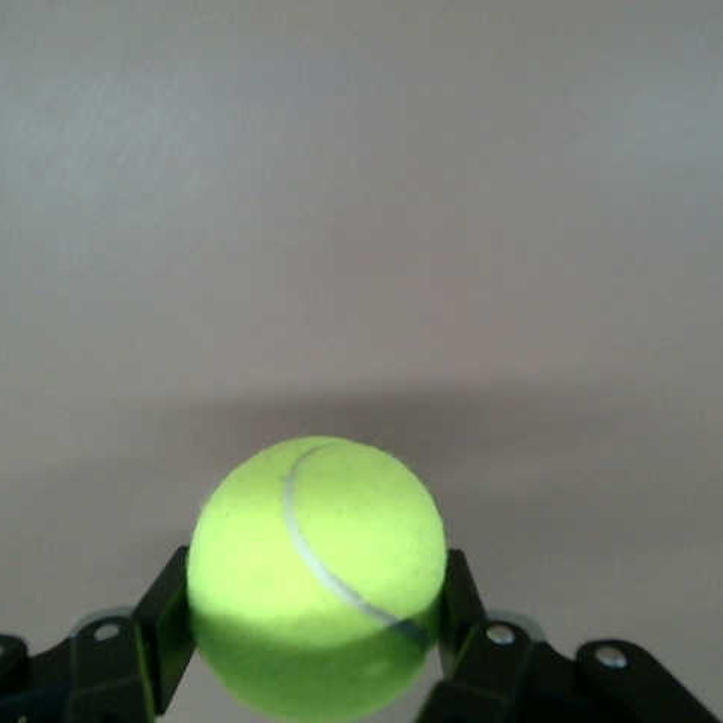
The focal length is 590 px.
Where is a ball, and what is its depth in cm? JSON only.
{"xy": [317, 556], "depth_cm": 12.0}
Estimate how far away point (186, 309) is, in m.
0.249
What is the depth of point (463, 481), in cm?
29.0
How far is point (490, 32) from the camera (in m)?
0.259
